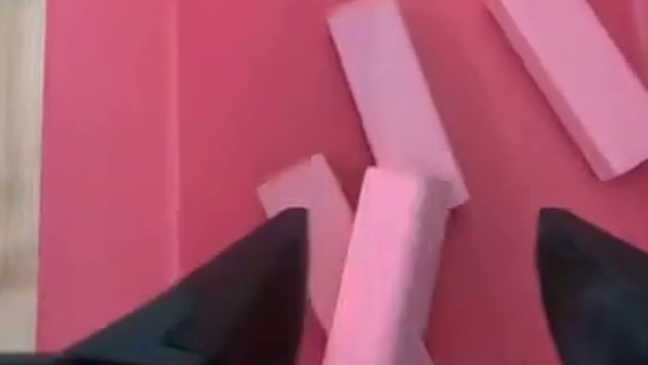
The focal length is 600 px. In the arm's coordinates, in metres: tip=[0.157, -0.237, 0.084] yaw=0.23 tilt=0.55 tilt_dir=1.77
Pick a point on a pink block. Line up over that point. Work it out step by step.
Pink block: pixel (380, 305)
Spot straight below the gripper: (404, 244)
Gap right in the image ≈ -0.007 m
Gap up in the image ≈ -0.018 m
Image right, in the arm's axes = (cos(yaw), sin(yaw)) = (cos(0.23), sin(0.23)) = (0.974, 0.228)
Image up, in the arm's axes = (-sin(yaw), cos(yaw)) = (-0.228, 0.974)
Move = gap right × image right + gap up × image up = -0.007 × (0.974, 0.228) + (-0.018) × (-0.228, 0.974) = (-0.003, -0.019) m
New position = tip + move = (0.157, -0.237) + (-0.003, -0.019) = (0.154, -0.256) m
Length of the move = √((-0.003)² + (-0.019)²) = 0.019 m
Already lined up (within 0.02 m)? 0.019 < 0.02, so yes
